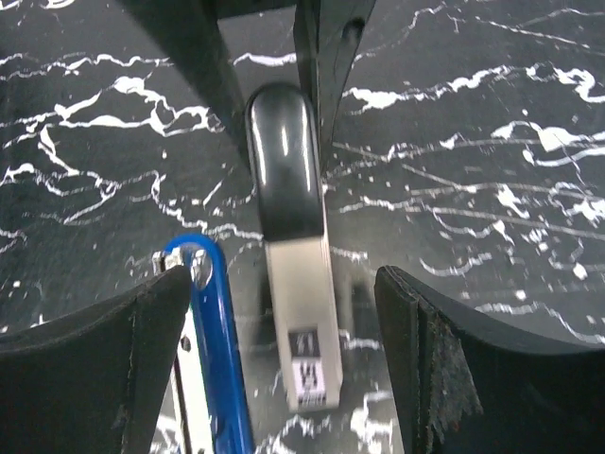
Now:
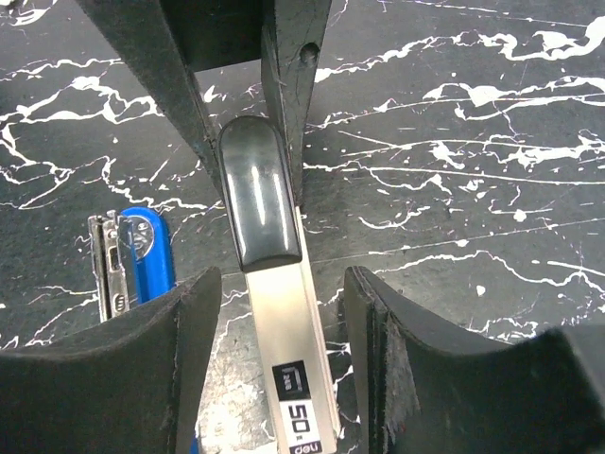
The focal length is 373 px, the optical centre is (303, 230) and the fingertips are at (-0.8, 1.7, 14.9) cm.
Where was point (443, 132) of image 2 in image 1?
[510, 176]
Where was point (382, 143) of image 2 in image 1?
[447, 182]
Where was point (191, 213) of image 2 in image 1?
[247, 242]
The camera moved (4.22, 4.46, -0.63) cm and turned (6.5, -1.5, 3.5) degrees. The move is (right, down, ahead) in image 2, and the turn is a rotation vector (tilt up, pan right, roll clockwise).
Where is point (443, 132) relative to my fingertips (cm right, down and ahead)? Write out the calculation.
Match in image 1: (510, 176)
Lens distortion: small
Corrected for the turn = (510, 176) rotated by (-6.5, 1.5, -3.5) degrees = (518, 205)
Shift in x = 518 - 443 = 75 px
Pixels from centre = 518 - 303 = 215 px
Depth = (focal length * move right - pixels from centre * move ahead) / shift = (373 * 4.22 - 215 * (-0.63)) / 75 = (1574.06 - (-135.45)) / 75 = 1709.51 / 75 = 22.8 cm
Right of the camera = (x - centre x) * depth / focal length = (443 - 303) * 22.8 / 373 = 8.6 cm
Down from the camera = (y - centre y) * depth / focal length = (132 - 230) * 22.8 / 373 = -6.0 cm
From the fingertips = (right, down, depth) - fingertips = (8.6, -6.0, 22.8) - (-0.8, 1.7, 14.9) = (9.4, -7.7, 7.9) cm
If I closed now, would that point be between the fingertips? no
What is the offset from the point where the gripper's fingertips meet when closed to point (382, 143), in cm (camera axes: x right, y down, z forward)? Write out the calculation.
Match in image 1: (447, 182)
Lens distortion: small
Corrected for the turn = (447, 182) rotated by (-6.5, 1.5, -3.5) degrees = (455, 215)
Shift in x = 455 - 382 = 73 px
Pixels from centre = 455 - 303 = 152 px
Depth = (focal length * move right - pixels from centre * move ahead) / shift = (373 * 4.22 - 152 * (-0.63)) / 73 = (1574.06 - (-95.76)) / 73 = 1669.82 / 73 = 22.9 cm
Right of the camera = (x - centre x) * depth / focal length = (382 - 303) * 22.9 / 373 = 4.9 cm
Down from the camera = (y - centre y) * depth / focal length = (143 - 230) * 22.9 / 373 = -5.3 cm
From the fingertips = (right, down, depth) - fingertips = (4.9, -5.3, 22.9) - (-0.8, 1.7, 14.9) = (5.7, -7.0, 8.0) cm
If I closed now, would that point be between the fingertips? no
